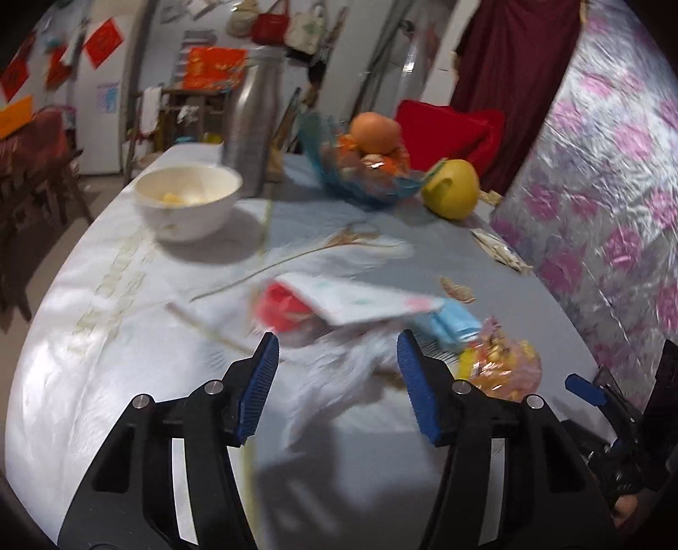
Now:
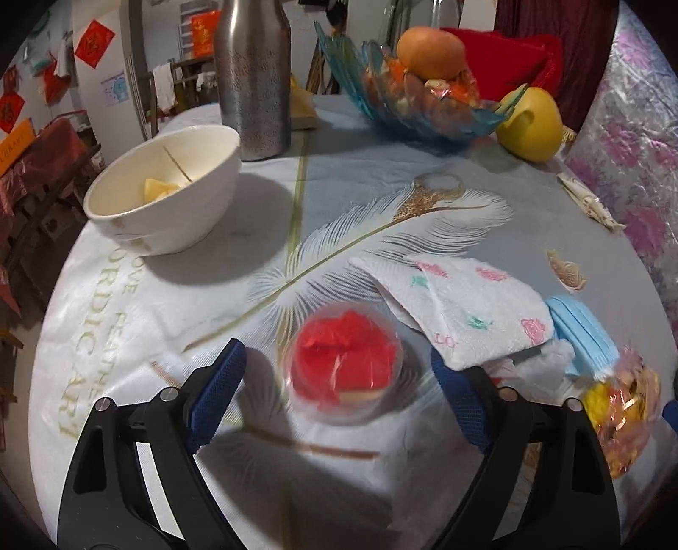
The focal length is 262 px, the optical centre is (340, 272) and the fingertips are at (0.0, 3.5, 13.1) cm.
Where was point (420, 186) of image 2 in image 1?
[346, 229]
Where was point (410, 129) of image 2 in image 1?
[348, 191]
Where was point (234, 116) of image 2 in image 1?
[231, 163]
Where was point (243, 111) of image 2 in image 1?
[237, 161]
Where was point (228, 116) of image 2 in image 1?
[228, 162]
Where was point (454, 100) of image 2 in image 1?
[382, 171]
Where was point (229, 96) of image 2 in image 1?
[230, 148]
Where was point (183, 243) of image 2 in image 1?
[195, 237]
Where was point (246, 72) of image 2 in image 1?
[245, 133]
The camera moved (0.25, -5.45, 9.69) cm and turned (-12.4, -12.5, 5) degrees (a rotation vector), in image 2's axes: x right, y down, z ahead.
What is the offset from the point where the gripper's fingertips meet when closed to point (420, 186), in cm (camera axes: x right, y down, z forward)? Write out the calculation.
Match in image 1: (346, 229)
Lens distortion: too large to triangulate
Depth by eye ≈ 21.5 cm
Right of the camera ≈ 7.1 cm
Down from the camera ≈ -7.5 cm
Offset = (right, down, depth) - fingertips = (7.1, -7.5, 21.5) - (0.0, 3.5, 13.1) = (7.1, -11.0, 8.4) cm
Between the fingers? no
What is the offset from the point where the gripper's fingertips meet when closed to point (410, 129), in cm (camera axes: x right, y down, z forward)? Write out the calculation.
Match in image 1: (348, 191)
Lens distortion: too large to triangulate
Depth by eye ≈ 26.2 cm
Right of the camera ≈ 8.2 cm
Down from the camera ≈ -16.4 cm
Offset = (right, down, depth) - fingertips = (8.2, -16.4, 26.2) - (0.0, 3.5, 13.1) = (8.2, -19.9, 13.1) cm
Between the fingers? no
